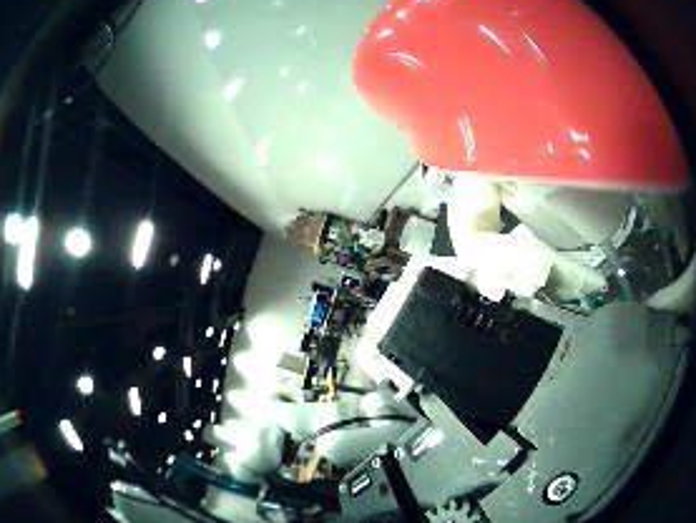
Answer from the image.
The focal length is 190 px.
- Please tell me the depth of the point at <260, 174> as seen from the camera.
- approximately 2.0 metres
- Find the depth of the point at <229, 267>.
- approximately 5.1 metres
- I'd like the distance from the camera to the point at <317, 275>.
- approximately 6.1 metres
